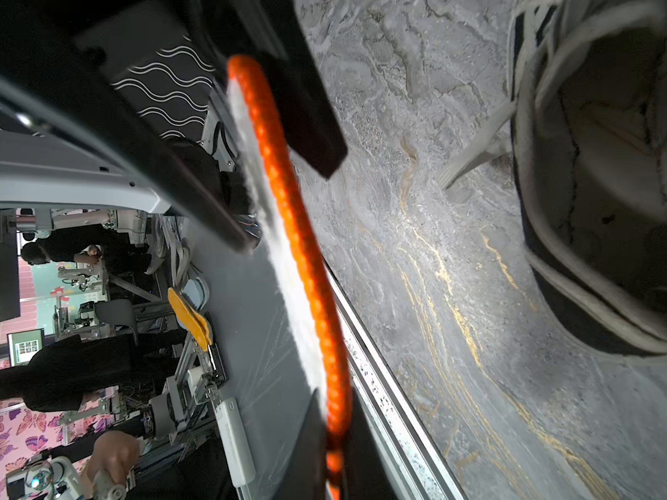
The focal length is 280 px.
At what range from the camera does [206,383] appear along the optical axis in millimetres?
683

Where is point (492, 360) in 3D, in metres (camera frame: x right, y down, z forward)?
(0.127, 0.083, 0.225)

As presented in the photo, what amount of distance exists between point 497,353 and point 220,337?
0.572 metres

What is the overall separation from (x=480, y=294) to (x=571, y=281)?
0.322 ft

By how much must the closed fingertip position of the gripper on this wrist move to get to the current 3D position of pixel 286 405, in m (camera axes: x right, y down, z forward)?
(-0.076, 0.181, 0.353)

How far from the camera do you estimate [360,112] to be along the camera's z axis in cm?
30.2

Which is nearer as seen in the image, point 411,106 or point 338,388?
point 338,388

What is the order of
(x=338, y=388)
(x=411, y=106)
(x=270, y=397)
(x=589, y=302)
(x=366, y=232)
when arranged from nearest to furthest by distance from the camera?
1. (x=338, y=388)
2. (x=589, y=302)
3. (x=411, y=106)
4. (x=366, y=232)
5. (x=270, y=397)

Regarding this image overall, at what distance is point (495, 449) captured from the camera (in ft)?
0.748

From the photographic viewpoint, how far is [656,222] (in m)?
0.142

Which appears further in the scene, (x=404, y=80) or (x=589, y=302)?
(x=404, y=80)

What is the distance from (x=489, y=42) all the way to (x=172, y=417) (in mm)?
1065

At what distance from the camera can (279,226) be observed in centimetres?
7.7

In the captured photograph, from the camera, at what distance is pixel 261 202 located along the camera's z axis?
0.272ft

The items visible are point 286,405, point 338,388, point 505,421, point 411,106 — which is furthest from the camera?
point 286,405

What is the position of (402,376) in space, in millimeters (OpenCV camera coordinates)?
(70, 120, 288)

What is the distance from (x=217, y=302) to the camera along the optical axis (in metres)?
0.635

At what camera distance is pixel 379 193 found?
0.957 ft

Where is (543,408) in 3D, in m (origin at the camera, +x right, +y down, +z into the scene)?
(0.151, 0.107, 0.203)

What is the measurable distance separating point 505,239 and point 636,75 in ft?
0.352

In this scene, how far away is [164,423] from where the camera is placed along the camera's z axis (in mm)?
831

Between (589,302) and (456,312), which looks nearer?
(589,302)

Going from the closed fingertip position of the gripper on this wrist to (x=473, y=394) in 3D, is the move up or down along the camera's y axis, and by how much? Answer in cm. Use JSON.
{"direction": "down", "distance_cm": 6.5}

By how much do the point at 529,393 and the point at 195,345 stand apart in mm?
749

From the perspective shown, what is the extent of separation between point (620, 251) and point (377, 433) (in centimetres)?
27.4

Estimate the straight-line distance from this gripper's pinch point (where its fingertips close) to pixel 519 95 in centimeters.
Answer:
15.1

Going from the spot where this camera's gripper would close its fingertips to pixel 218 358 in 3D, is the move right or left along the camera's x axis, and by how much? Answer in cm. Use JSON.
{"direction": "left", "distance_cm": 26.6}
